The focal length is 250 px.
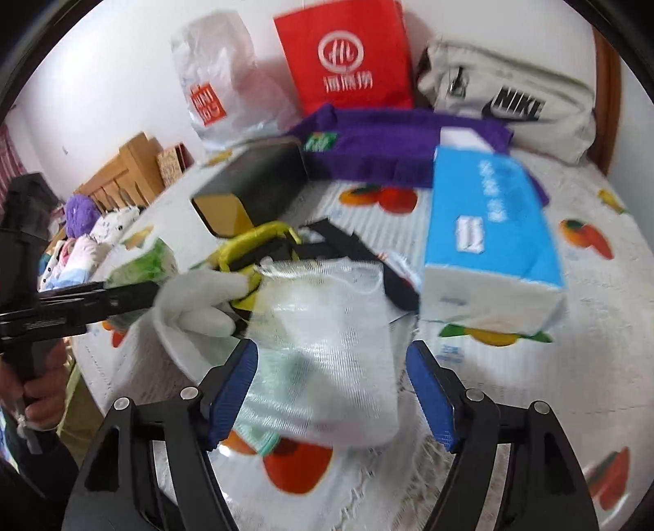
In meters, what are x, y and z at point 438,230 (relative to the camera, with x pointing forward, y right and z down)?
(0.131, 0.060, -0.027)

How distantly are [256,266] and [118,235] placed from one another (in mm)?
1173

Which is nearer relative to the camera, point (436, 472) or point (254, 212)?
point (436, 472)

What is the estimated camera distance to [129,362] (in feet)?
0.586

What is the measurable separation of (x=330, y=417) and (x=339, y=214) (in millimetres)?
188

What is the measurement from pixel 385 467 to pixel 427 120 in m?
0.455

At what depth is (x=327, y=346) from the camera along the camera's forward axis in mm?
145

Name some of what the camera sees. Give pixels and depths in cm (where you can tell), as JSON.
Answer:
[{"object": "white glove", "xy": [196, 302], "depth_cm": 15.0}, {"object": "white mesh pouch", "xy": [327, 351]}, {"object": "blue tissue box", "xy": [491, 229], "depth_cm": 11.9}]

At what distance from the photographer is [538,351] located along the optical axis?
0.396 feet

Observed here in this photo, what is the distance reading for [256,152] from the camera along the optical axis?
9.91 inches

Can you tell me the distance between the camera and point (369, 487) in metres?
0.099

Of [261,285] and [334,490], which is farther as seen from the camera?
[261,285]

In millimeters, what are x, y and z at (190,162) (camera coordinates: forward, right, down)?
(762, -533, -433)

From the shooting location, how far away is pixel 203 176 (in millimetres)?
420

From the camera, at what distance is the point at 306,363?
0.141m

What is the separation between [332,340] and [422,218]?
0.148 metres

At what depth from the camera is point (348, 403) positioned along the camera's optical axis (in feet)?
0.418

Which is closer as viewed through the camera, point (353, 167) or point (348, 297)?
point (348, 297)
